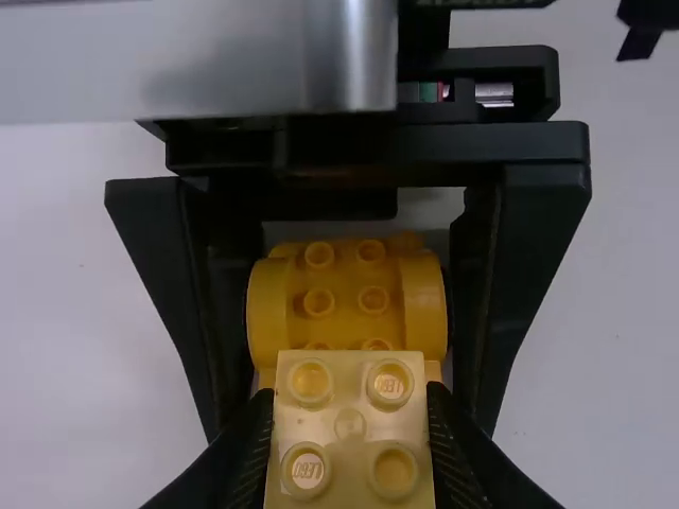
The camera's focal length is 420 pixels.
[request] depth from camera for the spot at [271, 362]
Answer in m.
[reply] 0.110 m
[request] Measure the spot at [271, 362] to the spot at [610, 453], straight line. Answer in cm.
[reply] 10.2 cm
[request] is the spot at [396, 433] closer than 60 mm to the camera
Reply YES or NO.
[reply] NO
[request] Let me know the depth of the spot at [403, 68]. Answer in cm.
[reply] 9.1 cm
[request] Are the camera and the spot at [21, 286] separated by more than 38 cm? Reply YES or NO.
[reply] NO
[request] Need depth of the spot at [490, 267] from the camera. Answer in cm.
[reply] 9.3 cm
